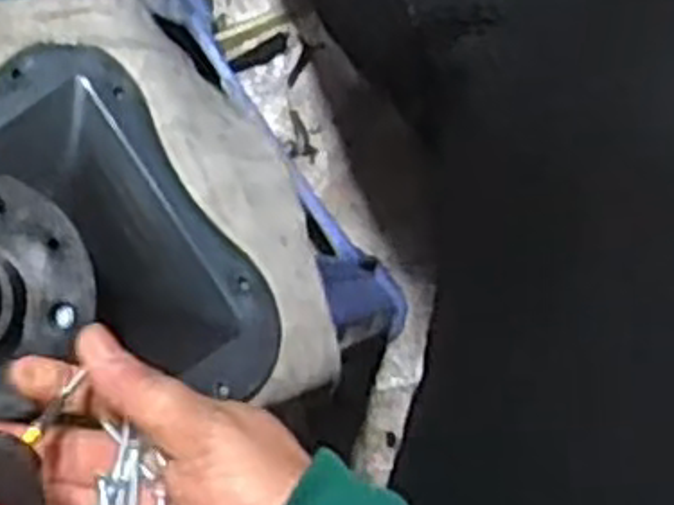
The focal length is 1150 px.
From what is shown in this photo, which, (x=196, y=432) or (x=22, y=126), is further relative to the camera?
(x=22, y=126)

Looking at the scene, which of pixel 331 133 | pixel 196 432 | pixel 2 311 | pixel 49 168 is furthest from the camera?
pixel 331 133

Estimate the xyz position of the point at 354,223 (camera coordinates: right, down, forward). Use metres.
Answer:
(0.012, -0.019, 0.780)

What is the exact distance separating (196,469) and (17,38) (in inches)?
10.28

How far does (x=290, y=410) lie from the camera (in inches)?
31.65

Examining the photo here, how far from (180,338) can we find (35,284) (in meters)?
0.086

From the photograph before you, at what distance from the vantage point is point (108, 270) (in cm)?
52.0

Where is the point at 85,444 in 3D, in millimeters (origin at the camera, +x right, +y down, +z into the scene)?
(-88, 67, 394)

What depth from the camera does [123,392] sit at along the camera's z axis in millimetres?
378

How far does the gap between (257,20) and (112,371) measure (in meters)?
0.453

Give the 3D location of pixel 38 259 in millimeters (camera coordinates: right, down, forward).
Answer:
(-120, 3, 453)

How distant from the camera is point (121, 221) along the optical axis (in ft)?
1.701

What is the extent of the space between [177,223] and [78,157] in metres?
0.055

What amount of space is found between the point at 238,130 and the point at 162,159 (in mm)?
40

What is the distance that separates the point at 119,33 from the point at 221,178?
8.3 centimetres

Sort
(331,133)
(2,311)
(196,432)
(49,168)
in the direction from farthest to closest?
1. (331,133)
2. (49,168)
3. (2,311)
4. (196,432)

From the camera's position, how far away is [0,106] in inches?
20.53

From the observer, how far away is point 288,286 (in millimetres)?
524

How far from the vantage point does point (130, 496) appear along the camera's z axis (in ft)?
1.271

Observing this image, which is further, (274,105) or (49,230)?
(274,105)

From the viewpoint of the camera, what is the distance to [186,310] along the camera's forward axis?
51.8cm

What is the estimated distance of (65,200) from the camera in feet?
1.698

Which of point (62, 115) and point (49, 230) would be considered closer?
point (49, 230)
